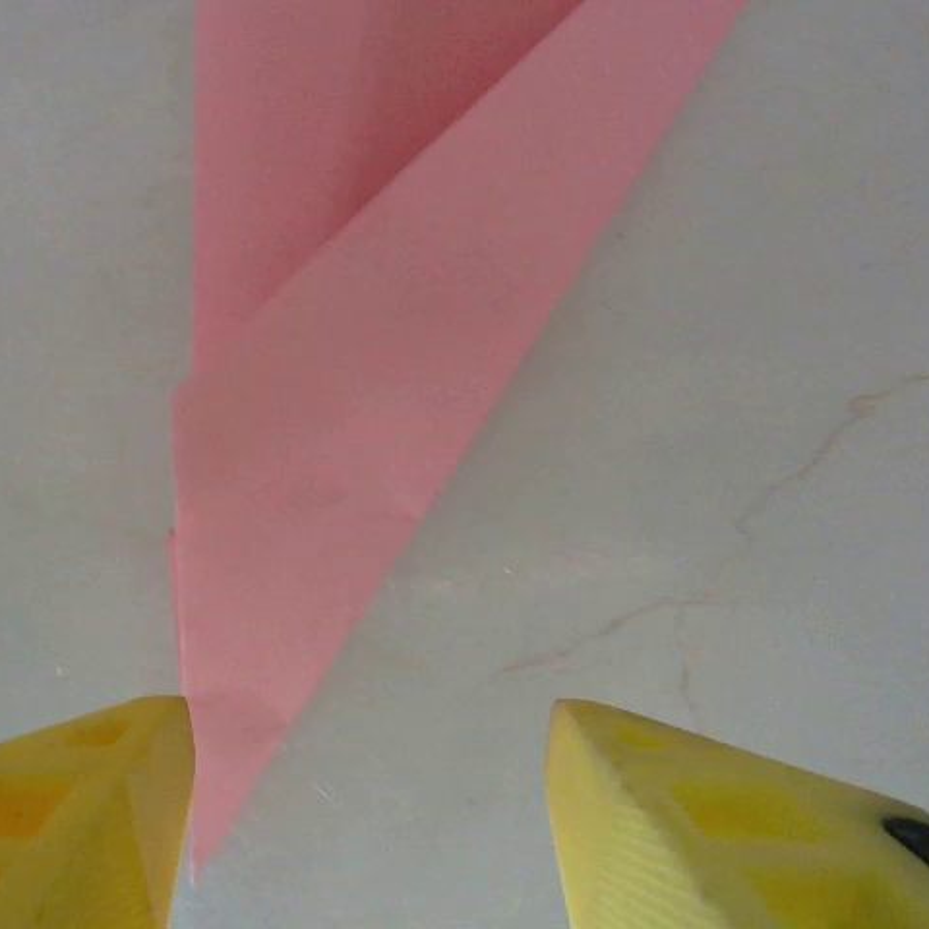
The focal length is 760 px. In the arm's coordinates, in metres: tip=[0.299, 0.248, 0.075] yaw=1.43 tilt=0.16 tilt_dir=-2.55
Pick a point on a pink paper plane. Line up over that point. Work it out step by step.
Pink paper plane: pixel (364, 329)
Where the gripper would land: (401, 532)
Gap right in the picture ≈ -0.008 m
Gap up in the picture ≈ 0.039 m
Picture right, in the arm's axes = (cos(yaw), sin(yaw)) = (cos(1.43), sin(1.43)) = (0.140, 0.990)
Picture up, in the arm's axes = (-sin(yaw), cos(yaw)) = (-0.990, 0.140)
Move = gap right × picture right + gap up × picture up = -0.008 × (0.140, 0.990) + 0.039 × (-0.990, 0.140) = (-0.040, -0.002) m
Target = tip + move = (0.299, 0.248) + (-0.040, -0.002) = (0.259, 0.246) m
Distance to move = √((-0.040)² + (-0.002)²) = 0.040 m
Lined up before moving (within 0.02 m)? 0.040 ≥ 0.02, so no
